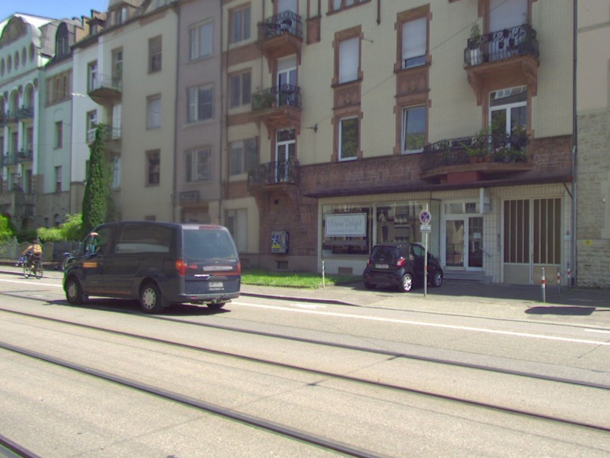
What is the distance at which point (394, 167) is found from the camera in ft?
71.5

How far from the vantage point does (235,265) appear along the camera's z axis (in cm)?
1058

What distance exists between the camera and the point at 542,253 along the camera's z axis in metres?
17.8

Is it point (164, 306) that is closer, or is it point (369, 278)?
point (164, 306)

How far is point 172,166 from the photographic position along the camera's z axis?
99.7 ft

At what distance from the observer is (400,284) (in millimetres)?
17067

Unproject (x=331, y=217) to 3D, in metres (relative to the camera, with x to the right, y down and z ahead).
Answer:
(1.25, -0.51, 24.02)

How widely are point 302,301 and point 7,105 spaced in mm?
44121

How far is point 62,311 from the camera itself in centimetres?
1020

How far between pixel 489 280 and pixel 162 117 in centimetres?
2137

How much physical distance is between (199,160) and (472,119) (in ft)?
54.4

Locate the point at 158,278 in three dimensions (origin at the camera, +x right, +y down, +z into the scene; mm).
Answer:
(-2993, 992, 11193)

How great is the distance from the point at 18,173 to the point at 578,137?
44.6 metres

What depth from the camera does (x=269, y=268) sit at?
1121cm

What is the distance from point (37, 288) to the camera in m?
15.0

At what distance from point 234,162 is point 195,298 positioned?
61.1ft

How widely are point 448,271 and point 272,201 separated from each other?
1063 cm

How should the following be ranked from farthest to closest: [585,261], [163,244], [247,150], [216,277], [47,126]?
[47,126], [247,150], [585,261], [163,244], [216,277]

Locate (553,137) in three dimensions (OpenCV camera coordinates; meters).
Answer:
(8.59, -3.07, 17.38)

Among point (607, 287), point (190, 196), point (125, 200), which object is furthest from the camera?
point (125, 200)

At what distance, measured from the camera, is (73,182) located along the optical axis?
40.8 metres

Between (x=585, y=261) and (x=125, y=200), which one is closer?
(x=585, y=261)

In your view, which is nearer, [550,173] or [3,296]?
[3,296]
